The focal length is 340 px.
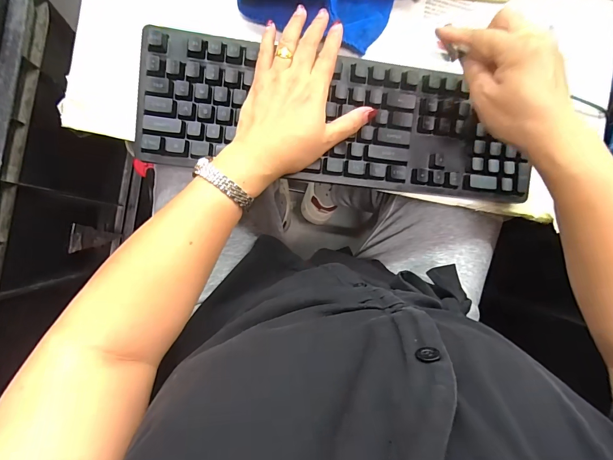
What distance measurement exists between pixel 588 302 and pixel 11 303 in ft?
1.95

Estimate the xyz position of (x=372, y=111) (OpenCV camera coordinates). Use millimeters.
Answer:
(70, -125, 355)

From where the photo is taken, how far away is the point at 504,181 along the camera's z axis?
38.3 cm

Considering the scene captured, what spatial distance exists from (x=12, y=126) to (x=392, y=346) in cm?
42.0

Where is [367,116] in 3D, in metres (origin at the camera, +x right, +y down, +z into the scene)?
(0.064, -0.118, 0.351)

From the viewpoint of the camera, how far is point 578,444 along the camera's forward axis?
0.509 feet

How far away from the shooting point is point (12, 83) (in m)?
0.32

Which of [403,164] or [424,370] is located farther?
[403,164]

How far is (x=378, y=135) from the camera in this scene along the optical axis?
36.6 cm

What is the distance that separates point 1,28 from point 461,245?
550 millimetres

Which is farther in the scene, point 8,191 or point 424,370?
point 8,191

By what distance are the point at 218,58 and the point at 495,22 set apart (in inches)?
10.40

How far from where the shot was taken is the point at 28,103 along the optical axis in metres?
0.36

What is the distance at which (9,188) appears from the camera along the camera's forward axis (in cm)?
34.8

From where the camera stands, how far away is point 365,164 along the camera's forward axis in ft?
1.20

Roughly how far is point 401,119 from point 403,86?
37 millimetres

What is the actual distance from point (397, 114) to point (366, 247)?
0.23 m

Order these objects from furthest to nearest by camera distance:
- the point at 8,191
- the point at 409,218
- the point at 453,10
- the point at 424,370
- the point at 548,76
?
the point at 409,218
the point at 453,10
the point at 8,191
the point at 548,76
the point at 424,370

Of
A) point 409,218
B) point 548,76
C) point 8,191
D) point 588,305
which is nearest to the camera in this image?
point 548,76

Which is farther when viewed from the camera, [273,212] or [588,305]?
[273,212]

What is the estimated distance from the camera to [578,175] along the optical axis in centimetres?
26.6

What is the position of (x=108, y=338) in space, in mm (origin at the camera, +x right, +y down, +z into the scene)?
(-140, 76, 237)

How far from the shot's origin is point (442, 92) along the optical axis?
370 millimetres
